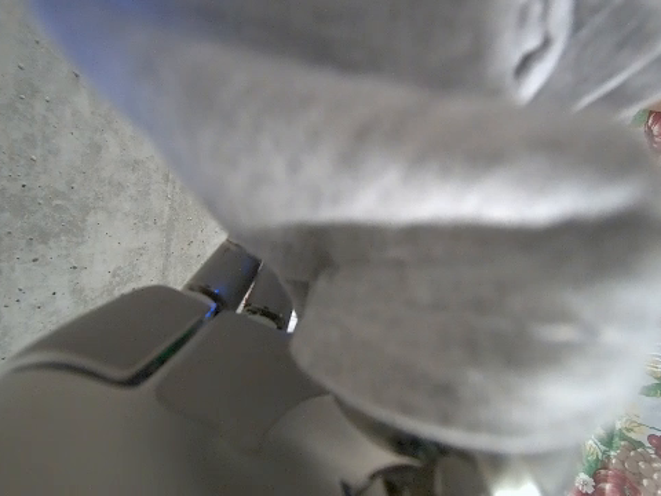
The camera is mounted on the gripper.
camera depth of the spot at pixel (656, 105) (millimetres): 395
estimated depth of the spot at pixel (4, 192) (millimetres): 286
Euclidean the spot at pixel (141, 143)–the spot at pixel (130, 254) (millimetres): 128
camera distance difference the spot at pixel (130, 254) vs the spot at pixel (22, 266) (millimetres): 105
